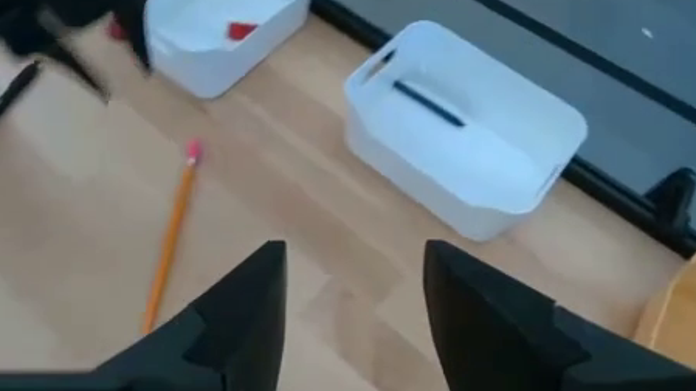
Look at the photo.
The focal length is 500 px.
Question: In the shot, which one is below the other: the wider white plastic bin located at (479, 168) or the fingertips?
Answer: The fingertips appear below the wider white plastic bin located at (479, 168) in the shot.

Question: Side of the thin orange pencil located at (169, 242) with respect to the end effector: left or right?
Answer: The thin orange pencil located at (169, 242) lies to the gripper's left.

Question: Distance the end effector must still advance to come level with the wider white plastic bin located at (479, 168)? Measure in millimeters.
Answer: To be level with the wider white plastic bin located at (479, 168), the gripper must still advance 388 millimeters.

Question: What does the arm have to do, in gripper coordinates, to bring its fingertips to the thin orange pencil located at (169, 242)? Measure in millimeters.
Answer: In the gripper's frame, the offset from the fingertips to the thin orange pencil located at (169, 242) is 147 millimeters left, 157 millimeters down and 308 millimeters forward.

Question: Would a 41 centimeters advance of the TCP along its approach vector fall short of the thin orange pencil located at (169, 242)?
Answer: no

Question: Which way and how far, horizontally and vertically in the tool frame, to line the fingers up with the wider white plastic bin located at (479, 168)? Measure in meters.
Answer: The alignment correction needed for the wider white plastic bin located at (479, 168) in the end effector's frame is 0.15 meters right and 0.11 meters down.

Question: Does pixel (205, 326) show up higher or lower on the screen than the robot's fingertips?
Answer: Pixel (205, 326) is lower in the image.

